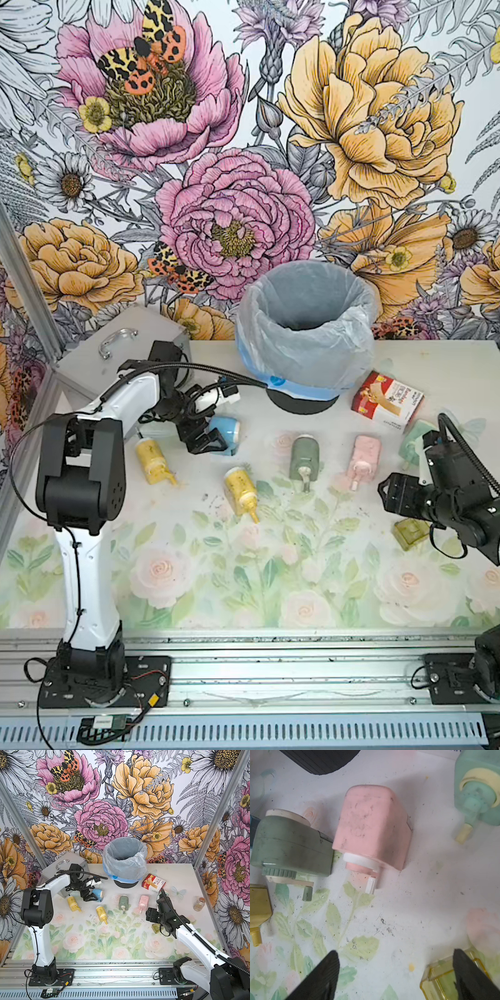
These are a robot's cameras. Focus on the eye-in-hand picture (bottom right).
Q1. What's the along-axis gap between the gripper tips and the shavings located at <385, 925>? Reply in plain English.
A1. Approx. 8.3 cm.

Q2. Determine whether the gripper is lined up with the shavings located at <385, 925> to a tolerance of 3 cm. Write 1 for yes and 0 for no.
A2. 0

